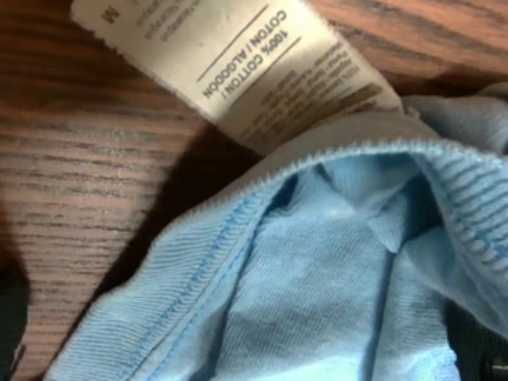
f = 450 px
what depth is the cloth @ (489, 202) at
6.5 centimetres
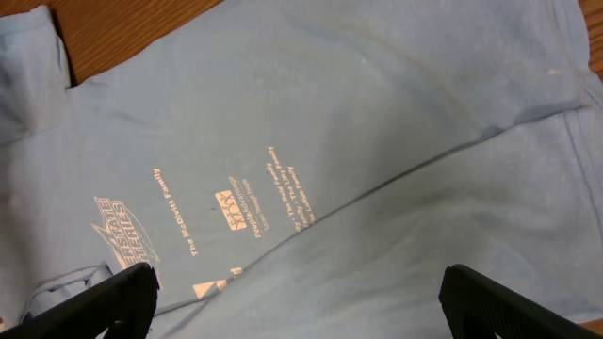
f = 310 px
what depth is the cloth @ (229, 142) at
28.5 centimetres
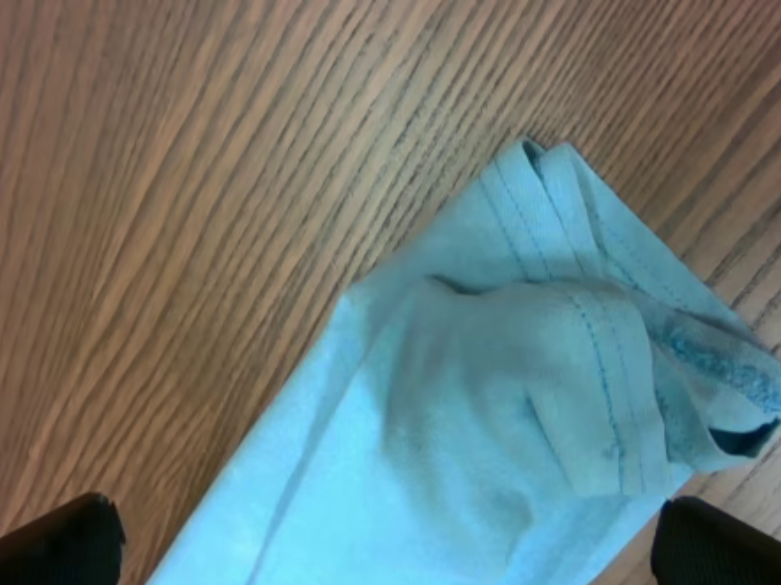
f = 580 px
what depth is the cloth @ (530, 373) at
15.9 centimetres
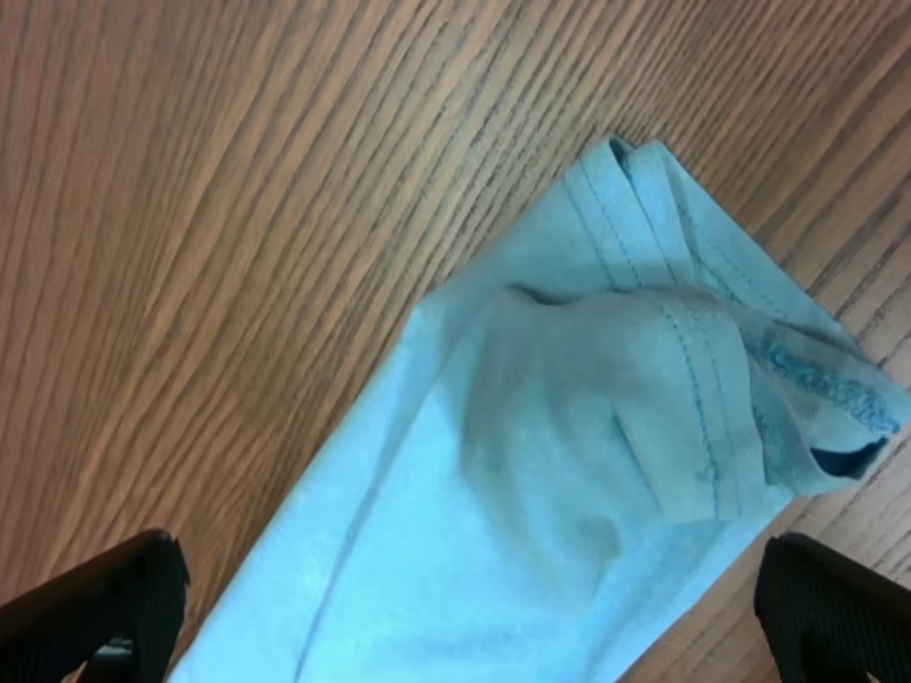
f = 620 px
what depth is the cloth @ (621, 391) at
15.8 centimetres
